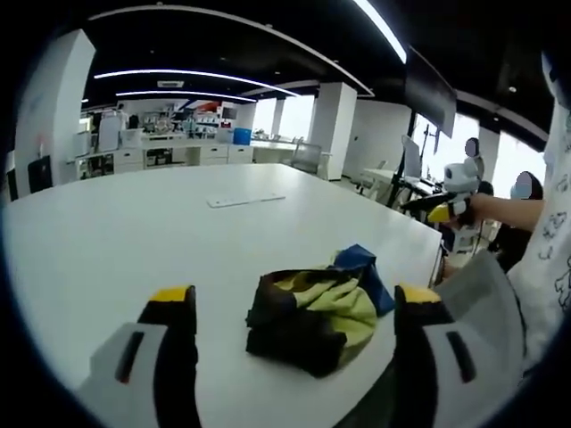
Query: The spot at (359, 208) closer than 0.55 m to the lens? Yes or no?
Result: No
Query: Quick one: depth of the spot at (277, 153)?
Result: Roughly 3.26 m from the viewpoint.
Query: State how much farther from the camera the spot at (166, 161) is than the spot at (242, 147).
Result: The spot at (166, 161) sits 1.41 m further back.
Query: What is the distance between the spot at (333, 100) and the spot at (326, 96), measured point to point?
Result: Best guess: 0.26 m.
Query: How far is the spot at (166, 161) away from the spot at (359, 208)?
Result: roughly 4.91 m
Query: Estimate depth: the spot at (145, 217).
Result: The depth is 0.41 m.
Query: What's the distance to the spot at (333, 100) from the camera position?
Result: Somewhere near 4.09 m.
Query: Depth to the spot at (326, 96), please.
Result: Approximately 4.21 m.
